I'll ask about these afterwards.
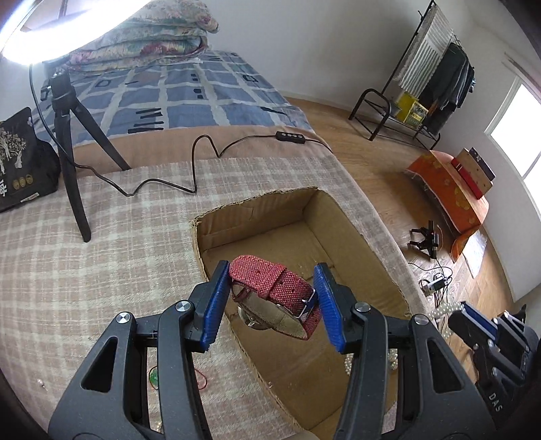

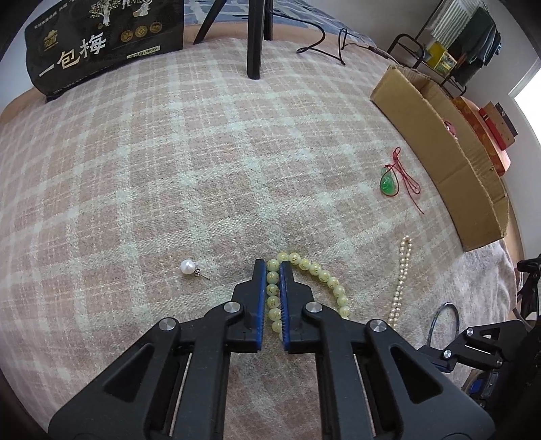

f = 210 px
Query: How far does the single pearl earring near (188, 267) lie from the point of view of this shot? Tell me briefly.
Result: 4.2 inches from the camera.
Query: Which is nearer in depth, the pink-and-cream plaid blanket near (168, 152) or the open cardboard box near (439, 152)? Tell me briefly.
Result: Looks like the pink-and-cream plaid blanket.
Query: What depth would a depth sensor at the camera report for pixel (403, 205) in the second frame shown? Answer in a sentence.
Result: It's roughly 6.6 inches from the lens.
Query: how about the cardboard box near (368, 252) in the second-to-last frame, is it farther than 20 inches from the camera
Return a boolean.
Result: false
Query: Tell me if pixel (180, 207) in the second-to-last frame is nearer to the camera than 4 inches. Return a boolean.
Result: false
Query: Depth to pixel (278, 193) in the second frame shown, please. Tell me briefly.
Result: Somewhere near 5.6 inches.
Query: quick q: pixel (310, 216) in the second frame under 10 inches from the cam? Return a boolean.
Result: true
